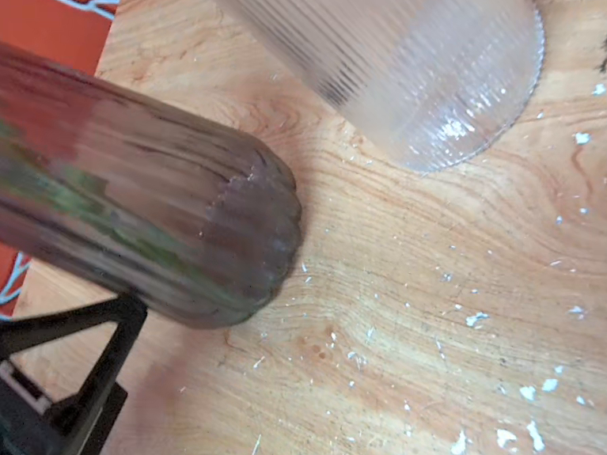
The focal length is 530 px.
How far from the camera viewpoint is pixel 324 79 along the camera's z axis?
0.20 metres

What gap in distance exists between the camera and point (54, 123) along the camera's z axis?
0.22 m

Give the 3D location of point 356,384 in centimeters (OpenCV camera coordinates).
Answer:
(2.4, 6.6, 23.3)

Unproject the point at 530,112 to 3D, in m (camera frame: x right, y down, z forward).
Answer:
(0.093, -0.044, 0.212)

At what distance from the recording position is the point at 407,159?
9.16 inches

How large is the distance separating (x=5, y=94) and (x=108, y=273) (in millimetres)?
80

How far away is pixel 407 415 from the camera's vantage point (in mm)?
211

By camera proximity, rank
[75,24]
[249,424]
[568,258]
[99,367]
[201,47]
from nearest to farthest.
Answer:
[568,258] → [99,367] → [249,424] → [201,47] → [75,24]

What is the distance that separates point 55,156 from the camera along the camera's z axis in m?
0.22

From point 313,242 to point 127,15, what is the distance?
1.286 ft

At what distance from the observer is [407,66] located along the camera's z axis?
7.40 inches

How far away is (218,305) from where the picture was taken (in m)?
0.27

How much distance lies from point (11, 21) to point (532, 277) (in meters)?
0.58

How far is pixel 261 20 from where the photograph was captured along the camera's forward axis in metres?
0.18

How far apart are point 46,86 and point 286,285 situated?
0.452 ft

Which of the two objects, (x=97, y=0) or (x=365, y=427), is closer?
(x=365, y=427)

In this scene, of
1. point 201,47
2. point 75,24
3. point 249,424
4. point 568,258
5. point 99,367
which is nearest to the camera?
point 568,258

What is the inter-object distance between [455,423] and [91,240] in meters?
0.17

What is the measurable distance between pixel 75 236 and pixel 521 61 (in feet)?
0.64

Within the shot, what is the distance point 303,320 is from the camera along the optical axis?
0.877ft

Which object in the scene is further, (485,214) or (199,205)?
(199,205)

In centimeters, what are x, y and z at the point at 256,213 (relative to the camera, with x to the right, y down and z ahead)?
(-2.2, -0.6, 26.3)
